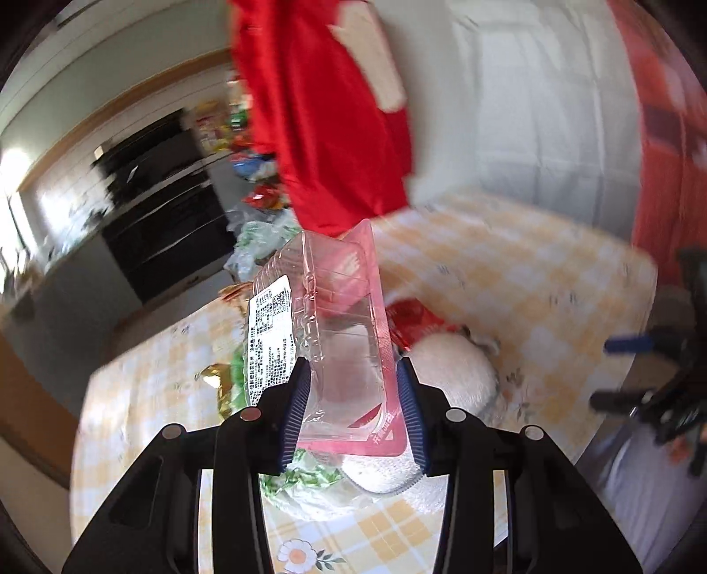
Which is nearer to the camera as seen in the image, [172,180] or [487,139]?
[487,139]

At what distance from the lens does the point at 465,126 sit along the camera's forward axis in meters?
0.629

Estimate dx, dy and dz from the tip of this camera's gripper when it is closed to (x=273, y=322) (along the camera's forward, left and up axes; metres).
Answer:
(0.022, 0.045, 0.018)

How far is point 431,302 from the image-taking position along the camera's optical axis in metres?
0.383

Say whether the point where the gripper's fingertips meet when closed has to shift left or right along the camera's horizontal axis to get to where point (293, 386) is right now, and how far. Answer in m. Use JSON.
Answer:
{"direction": "left", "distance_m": 0.020}

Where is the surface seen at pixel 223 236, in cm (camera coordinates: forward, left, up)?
(175.3, 91.1, 40.6)

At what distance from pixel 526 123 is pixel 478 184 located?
26.9 centimetres

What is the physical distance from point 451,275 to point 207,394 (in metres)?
0.419

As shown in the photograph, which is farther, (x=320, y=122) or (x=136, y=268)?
(x=136, y=268)

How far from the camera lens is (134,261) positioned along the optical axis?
4.782 feet

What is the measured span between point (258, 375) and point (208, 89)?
252.6 centimetres

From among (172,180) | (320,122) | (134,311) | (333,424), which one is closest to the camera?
(333,424)

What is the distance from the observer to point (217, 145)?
1.521 metres

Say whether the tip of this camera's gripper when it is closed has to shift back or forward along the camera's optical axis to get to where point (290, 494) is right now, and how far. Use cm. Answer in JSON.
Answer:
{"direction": "forward", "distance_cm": 5.7}

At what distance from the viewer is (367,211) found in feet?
2.038

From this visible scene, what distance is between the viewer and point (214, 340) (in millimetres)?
430

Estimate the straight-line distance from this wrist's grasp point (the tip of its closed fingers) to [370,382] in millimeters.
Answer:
13

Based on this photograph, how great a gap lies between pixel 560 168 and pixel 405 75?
511 millimetres

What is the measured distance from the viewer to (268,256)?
1169 millimetres

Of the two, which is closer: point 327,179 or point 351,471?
point 351,471

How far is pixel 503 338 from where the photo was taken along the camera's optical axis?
0.982 ft

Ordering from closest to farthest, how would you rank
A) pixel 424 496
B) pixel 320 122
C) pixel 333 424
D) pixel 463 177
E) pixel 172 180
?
pixel 333 424, pixel 424 496, pixel 320 122, pixel 463 177, pixel 172 180

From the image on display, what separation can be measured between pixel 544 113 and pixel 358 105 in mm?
540

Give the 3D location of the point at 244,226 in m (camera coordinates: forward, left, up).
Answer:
(1.282, 0.545, 0.340)

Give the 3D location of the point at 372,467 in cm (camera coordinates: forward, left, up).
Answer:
(16.7, -1.5, -12.6)

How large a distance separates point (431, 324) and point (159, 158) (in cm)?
231.3

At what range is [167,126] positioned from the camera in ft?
4.833
